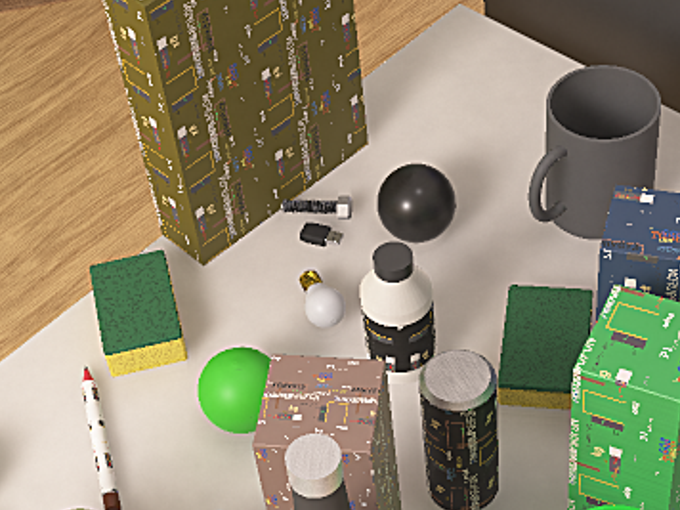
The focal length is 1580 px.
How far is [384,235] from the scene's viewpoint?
4.430 ft

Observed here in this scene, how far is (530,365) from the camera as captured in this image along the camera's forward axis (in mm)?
1206

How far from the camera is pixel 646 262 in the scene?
3.345 feet

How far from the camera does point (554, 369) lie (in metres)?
1.201

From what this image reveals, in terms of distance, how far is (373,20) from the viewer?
108.62 inches

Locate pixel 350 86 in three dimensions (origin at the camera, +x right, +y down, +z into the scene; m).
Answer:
(0.009, -0.145, 1.366)

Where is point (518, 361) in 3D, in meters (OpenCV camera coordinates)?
(0.137, 0.082, 1.210)

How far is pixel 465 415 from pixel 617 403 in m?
0.132

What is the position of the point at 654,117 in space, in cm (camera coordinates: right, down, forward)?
(24.9, -10.9, 125.6)

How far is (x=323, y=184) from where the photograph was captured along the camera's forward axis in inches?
55.10

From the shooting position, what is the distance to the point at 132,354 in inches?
49.36

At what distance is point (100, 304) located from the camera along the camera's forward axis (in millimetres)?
1280

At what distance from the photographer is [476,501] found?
113.9cm
